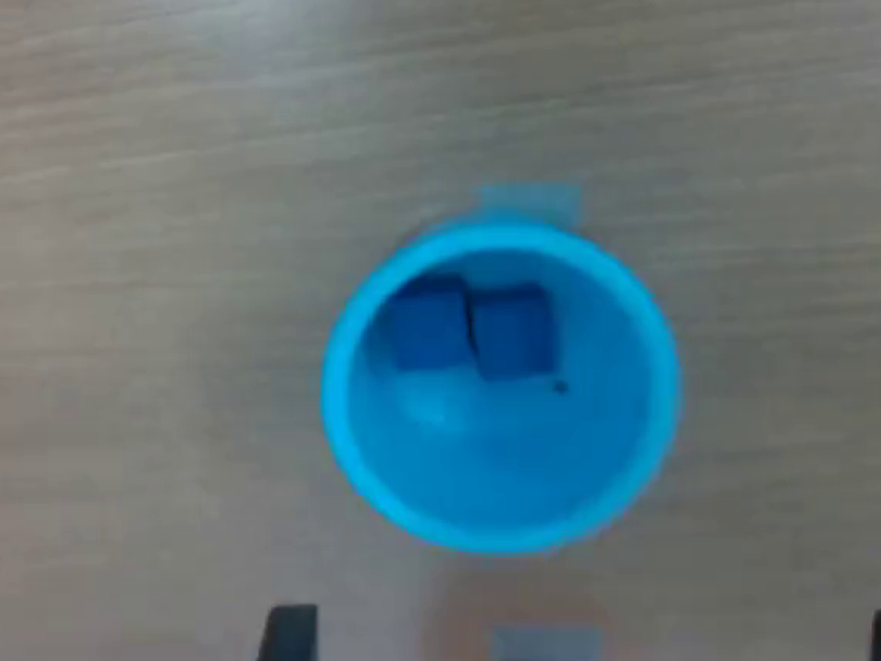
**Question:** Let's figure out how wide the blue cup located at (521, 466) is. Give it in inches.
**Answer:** The width of the blue cup located at (521, 466) is 3.9 in.

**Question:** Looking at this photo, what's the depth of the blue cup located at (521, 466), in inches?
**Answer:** The blue cup located at (521, 466) has a depth from the camera of 12.5 in.

